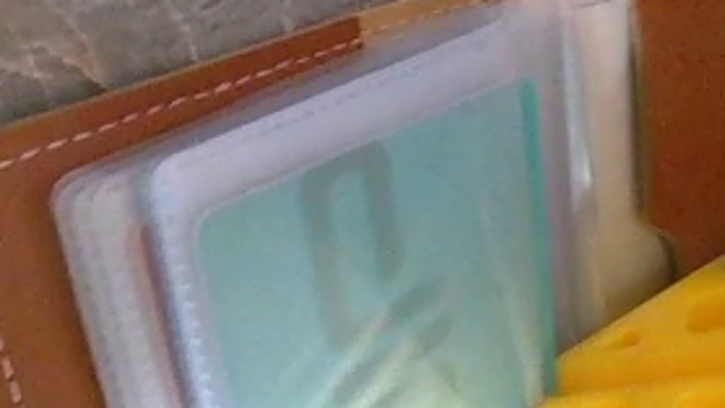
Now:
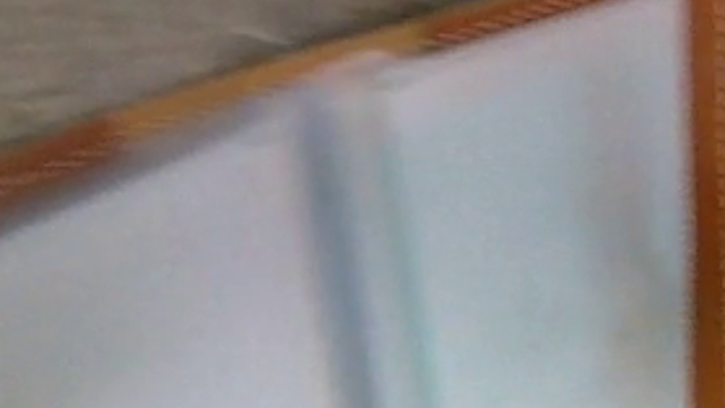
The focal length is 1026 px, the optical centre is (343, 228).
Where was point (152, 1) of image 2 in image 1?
out of view
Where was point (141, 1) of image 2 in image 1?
out of view
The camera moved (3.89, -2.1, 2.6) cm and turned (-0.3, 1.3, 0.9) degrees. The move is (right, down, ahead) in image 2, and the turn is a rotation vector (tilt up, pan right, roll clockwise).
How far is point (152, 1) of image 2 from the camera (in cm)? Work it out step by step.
Same point in image 1: out of view, so can't triangulate
Estimated depth ≈ 11.6 cm
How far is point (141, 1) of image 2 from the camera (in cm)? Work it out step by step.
Same point in image 1: out of view, so can't triangulate
Estimated depth ≈ 11.5 cm
